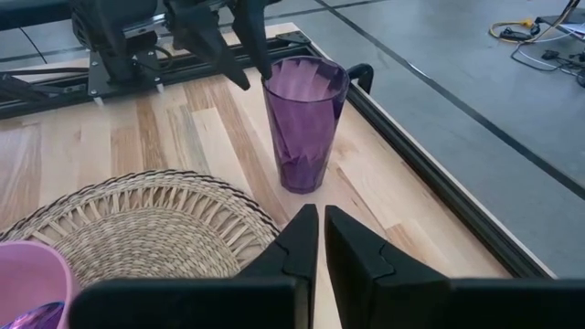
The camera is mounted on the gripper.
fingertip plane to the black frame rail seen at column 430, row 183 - 10.5in
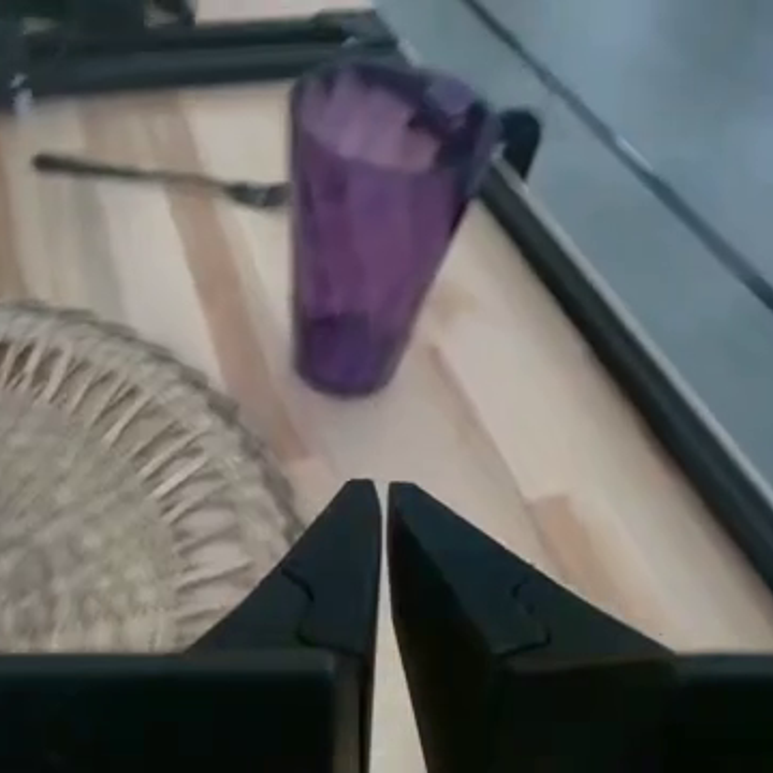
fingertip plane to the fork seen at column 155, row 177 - 16.4in
